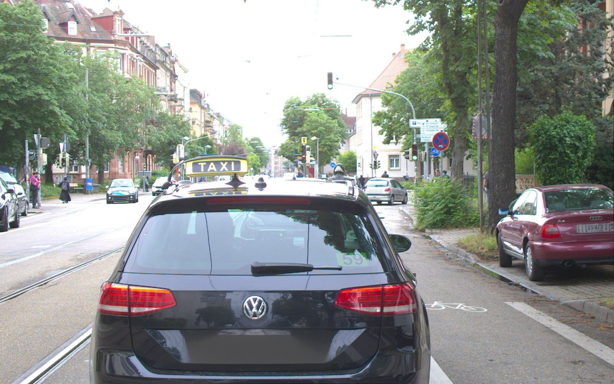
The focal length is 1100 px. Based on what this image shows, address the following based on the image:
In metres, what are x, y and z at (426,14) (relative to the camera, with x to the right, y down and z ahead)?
(3.78, -5.37, 34.17)

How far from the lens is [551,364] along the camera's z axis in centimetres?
911

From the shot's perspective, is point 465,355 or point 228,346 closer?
point 228,346

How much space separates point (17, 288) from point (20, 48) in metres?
61.1

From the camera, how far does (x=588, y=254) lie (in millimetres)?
15626

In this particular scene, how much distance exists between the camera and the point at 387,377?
199 inches

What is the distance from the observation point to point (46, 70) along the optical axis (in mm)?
74578

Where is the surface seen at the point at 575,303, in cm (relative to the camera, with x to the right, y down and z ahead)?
(333, 141, 1349)

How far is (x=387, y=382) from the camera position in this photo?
5003mm

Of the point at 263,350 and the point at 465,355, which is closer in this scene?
the point at 263,350

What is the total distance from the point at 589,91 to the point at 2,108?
45.2 metres

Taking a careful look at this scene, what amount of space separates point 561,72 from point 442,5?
340 inches

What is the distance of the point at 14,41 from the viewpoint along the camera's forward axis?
72.9 metres

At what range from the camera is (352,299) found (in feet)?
16.9

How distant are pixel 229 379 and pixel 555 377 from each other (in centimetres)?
424

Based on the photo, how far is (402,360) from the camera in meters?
5.10

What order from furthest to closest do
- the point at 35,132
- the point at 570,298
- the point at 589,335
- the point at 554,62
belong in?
the point at 35,132, the point at 554,62, the point at 570,298, the point at 589,335

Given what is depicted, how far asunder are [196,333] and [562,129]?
97.8 feet

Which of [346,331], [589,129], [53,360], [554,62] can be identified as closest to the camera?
[346,331]

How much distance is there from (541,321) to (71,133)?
2630 inches

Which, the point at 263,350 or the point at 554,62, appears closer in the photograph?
the point at 263,350

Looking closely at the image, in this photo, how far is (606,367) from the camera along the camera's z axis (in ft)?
30.1

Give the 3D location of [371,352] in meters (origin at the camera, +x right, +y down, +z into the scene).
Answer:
(0.31, 0.76, 5.07)
